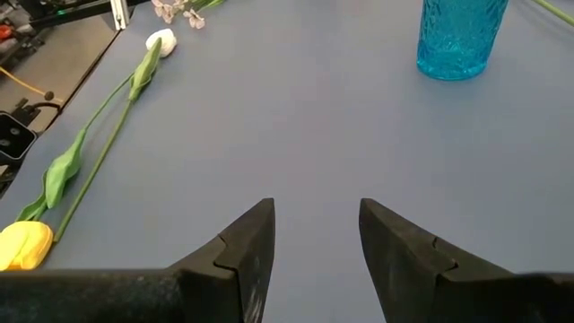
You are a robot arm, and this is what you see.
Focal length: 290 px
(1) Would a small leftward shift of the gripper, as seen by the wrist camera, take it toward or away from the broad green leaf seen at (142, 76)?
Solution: toward
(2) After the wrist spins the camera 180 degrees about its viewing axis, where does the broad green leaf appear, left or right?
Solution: right
